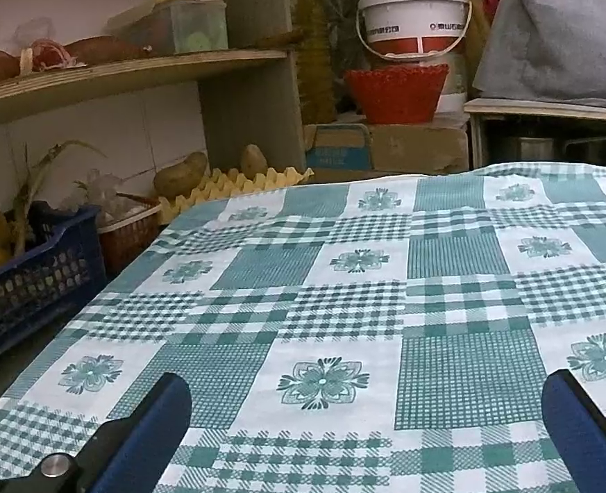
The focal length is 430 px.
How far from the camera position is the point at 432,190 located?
48.2 cm

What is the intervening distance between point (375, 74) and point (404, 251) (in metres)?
0.613

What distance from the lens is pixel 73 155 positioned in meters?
0.693

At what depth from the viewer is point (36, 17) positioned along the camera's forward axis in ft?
1.835

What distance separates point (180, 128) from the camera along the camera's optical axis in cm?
94.0

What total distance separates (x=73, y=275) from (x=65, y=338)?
0.212 metres

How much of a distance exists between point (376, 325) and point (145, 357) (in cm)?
15.5

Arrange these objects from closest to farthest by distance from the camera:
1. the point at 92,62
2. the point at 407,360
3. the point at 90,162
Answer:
1. the point at 407,360
2. the point at 92,62
3. the point at 90,162

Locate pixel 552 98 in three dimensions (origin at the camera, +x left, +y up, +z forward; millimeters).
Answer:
(-578, 358, 846)

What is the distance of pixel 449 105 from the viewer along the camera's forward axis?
98.2 centimetres

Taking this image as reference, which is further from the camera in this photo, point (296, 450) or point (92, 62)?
point (92, 62)

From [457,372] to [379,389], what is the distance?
4.2 centimetres

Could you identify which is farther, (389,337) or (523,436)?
(389,337)

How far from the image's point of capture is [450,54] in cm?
97.2

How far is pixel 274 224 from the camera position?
0.465m

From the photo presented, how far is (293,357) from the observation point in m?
0.248

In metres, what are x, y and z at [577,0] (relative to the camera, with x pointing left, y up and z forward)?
(-0.583, 0.559, 0.687)
